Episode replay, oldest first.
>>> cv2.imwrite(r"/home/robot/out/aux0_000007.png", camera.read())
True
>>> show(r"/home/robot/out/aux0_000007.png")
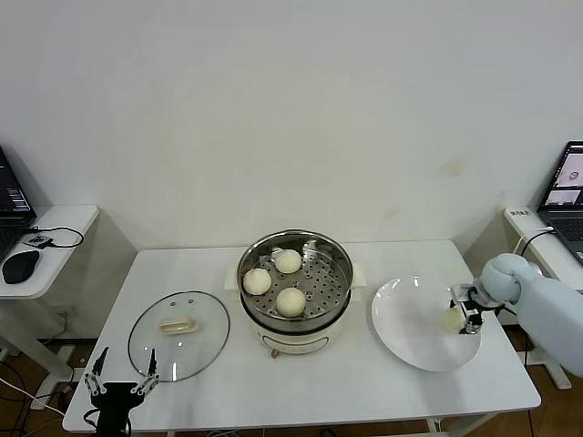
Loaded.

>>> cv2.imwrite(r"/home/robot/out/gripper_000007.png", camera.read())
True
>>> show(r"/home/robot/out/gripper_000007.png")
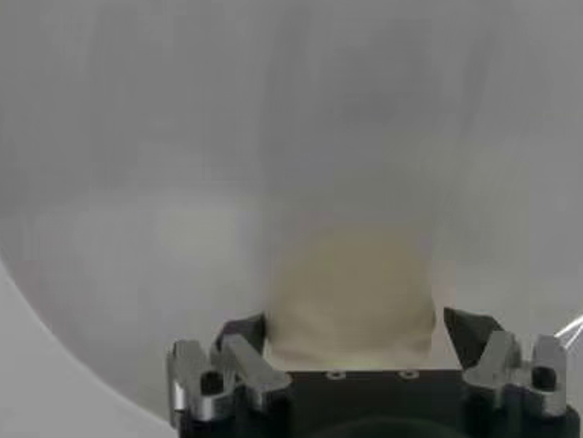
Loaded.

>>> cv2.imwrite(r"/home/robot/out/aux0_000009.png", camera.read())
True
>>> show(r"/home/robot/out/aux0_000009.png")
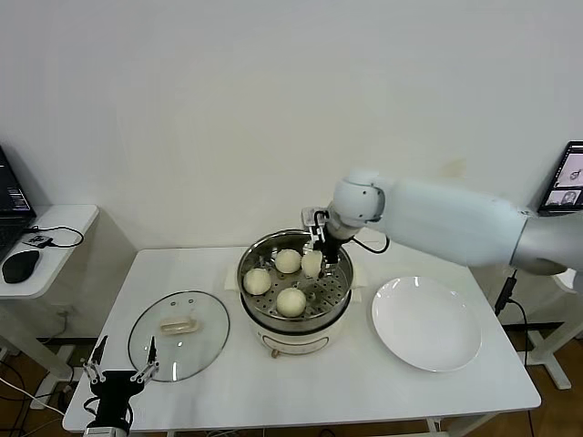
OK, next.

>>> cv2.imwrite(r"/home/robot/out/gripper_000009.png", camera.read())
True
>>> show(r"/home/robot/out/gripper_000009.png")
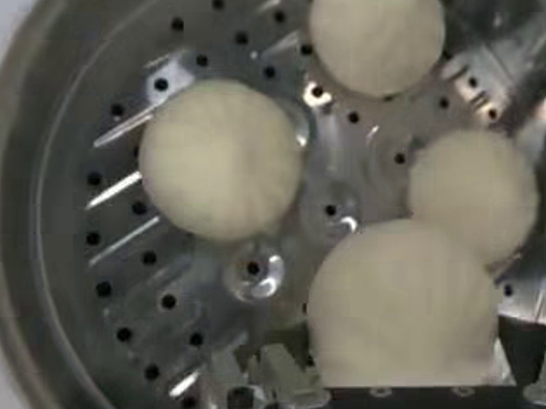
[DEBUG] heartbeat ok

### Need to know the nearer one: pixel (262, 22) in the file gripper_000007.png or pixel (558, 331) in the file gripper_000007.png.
Pretty sure it's pixel (262, 22) in the file gripper_000007.png.

